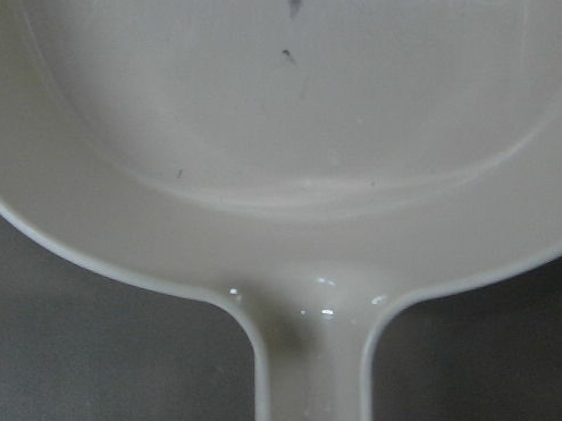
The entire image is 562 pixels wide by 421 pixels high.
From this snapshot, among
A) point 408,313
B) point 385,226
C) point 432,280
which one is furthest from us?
point 408,313

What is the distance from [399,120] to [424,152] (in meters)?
0.01

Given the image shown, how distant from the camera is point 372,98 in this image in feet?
0.61

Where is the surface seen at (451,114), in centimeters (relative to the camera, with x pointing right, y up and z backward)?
(6.0, 3.4, -18.7)

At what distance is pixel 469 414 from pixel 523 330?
44 mm

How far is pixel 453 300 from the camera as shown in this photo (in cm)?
21.5

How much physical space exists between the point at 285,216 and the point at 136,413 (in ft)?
0.40

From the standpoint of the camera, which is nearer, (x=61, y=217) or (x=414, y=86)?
(x=61, y=217)

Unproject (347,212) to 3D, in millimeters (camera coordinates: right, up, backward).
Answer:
(24, -1, -187)

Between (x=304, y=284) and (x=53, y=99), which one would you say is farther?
(x=53, y=99)

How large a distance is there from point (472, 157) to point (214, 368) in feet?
0.45

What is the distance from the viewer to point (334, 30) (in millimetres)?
184

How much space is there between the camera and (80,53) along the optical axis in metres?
0.19

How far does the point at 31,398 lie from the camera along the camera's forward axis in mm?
237

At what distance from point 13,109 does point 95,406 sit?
0.448 ft

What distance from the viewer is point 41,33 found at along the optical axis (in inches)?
7.44

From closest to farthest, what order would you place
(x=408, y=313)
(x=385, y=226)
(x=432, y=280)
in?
(x=432, y=280)
(x=385, y=226)
(x=408, y=313)

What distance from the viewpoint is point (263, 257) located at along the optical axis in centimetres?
17.1

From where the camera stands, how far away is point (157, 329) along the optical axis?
0.738 feet

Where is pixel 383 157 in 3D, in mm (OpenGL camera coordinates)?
(37, 19, -191)

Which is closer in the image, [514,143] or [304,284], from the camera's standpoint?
[304,284]

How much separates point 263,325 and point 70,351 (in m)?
0.12

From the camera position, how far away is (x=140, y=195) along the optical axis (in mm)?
186
